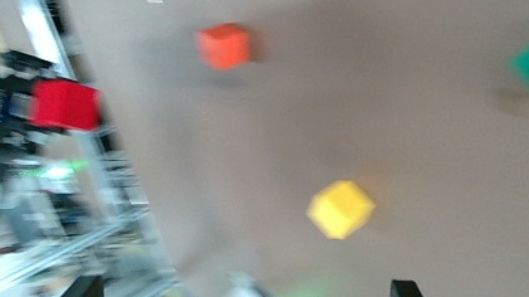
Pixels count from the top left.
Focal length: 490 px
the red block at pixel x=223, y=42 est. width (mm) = 78
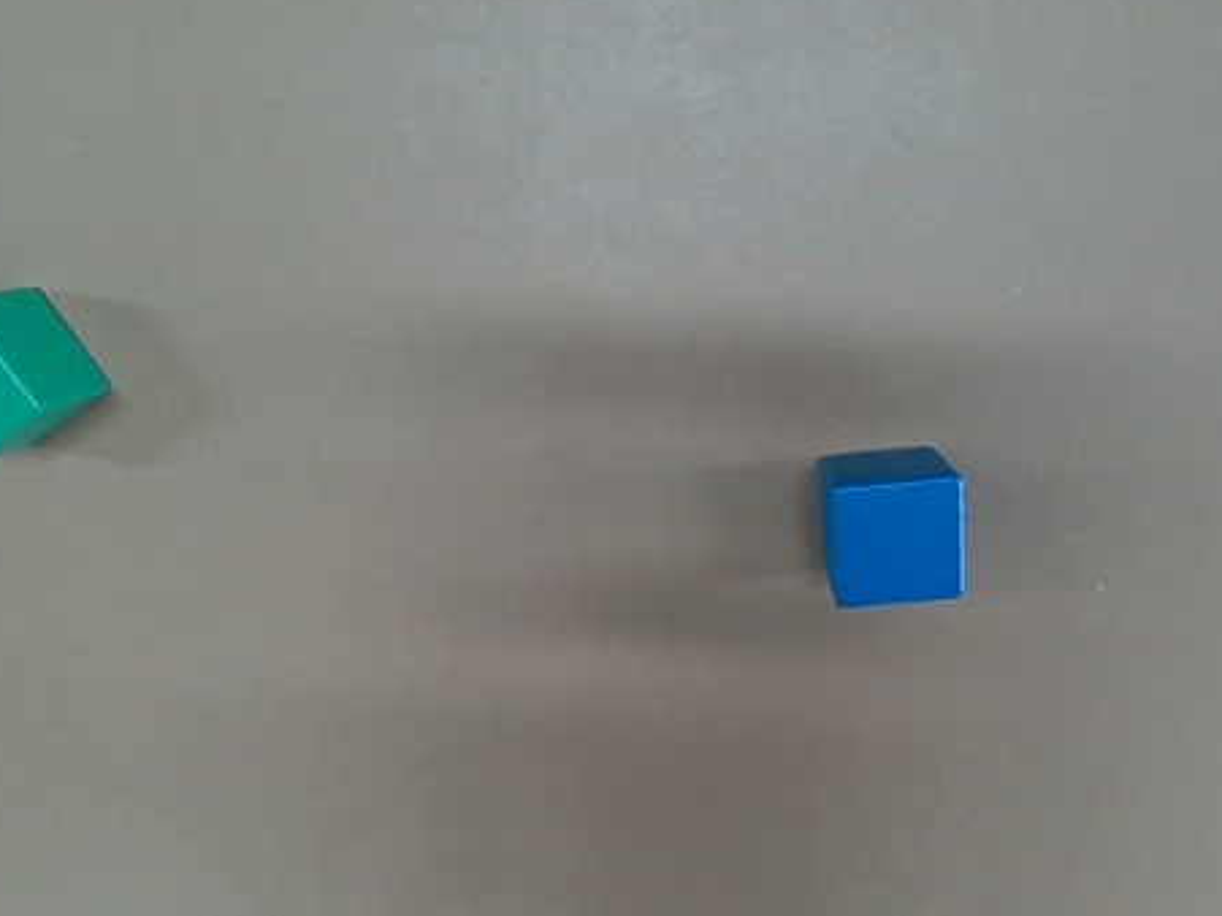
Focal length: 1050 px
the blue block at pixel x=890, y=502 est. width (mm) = 51
